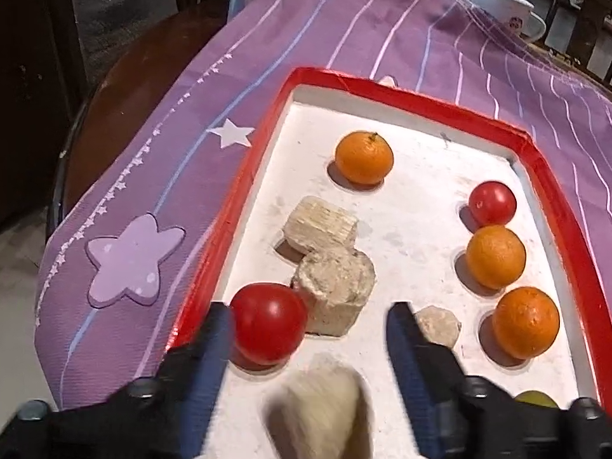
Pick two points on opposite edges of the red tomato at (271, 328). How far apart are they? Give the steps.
Physical span ≈ 3.0 cm
Edge pixels: (265, 282), (276, 364)
Span in the image = sqrt((276 - 265)^2 + (364 - 282)^2) = 83 px
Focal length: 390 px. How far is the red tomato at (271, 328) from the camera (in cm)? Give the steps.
Distance from the camera = focal length * physical span / span in the image = 390 * 3.0 / 83 = 14.1 cm
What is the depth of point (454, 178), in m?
0.263
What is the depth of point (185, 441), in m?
0.066
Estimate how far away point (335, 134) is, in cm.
27.3
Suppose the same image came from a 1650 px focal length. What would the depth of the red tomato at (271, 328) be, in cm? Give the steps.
Distance from the camera = focal length * physical span / span in the image = 1650 * 3.0 / 83 = 59.6 cm
